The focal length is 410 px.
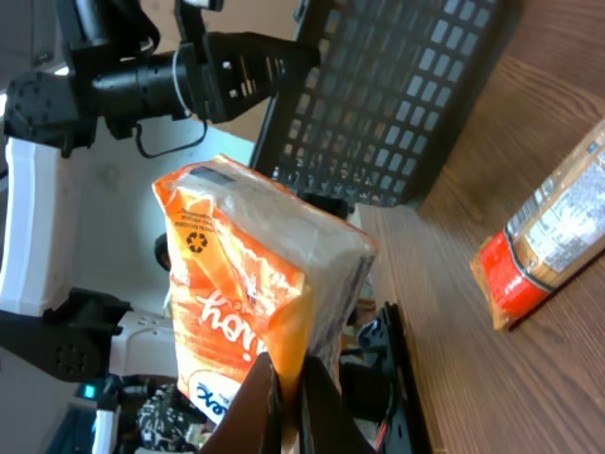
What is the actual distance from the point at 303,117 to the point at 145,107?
0.26 metres

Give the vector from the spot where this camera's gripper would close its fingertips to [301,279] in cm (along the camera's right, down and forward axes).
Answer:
(0.2, -2.4, -1.0)

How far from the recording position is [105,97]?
36.5 centimetres

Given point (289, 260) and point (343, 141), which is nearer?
point (289, 260)

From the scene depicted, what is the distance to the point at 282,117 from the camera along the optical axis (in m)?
0.57

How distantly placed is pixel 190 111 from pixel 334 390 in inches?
13.21

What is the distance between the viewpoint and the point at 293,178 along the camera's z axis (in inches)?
24.51

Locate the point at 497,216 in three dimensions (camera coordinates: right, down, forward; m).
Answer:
(0.218, -0.012, 0.461)

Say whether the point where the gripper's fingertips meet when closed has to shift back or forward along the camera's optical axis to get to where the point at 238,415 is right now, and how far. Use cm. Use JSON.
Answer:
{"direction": "back", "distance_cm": 3.1}

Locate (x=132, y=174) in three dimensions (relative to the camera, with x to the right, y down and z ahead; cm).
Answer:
(-155.7, -48.1, 371.5)

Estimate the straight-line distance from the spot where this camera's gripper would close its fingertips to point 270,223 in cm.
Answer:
3.6

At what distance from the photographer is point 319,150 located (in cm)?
60.3

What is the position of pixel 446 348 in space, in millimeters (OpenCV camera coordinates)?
(165, 139, 471)

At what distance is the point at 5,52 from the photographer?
3.32m

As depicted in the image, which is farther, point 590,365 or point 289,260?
point 590,365

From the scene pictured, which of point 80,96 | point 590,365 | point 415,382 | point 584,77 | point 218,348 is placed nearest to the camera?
point 218,348

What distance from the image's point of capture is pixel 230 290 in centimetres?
10.0

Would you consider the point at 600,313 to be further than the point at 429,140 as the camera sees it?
No

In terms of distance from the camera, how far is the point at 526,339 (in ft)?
1.19

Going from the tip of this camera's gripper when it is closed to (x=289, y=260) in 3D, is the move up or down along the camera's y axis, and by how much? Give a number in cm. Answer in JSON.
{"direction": "up", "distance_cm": 2.7}

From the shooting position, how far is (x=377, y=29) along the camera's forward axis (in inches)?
20.67

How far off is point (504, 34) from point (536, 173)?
9.77 inches

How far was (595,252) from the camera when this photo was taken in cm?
31.7

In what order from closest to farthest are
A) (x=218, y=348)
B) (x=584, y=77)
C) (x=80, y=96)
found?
(x=218, y=348)
(x=80, y=96)
(x=584, y=77)

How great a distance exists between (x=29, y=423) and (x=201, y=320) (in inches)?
205.80

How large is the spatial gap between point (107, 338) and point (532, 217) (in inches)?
16.88

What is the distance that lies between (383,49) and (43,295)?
49.6 cm
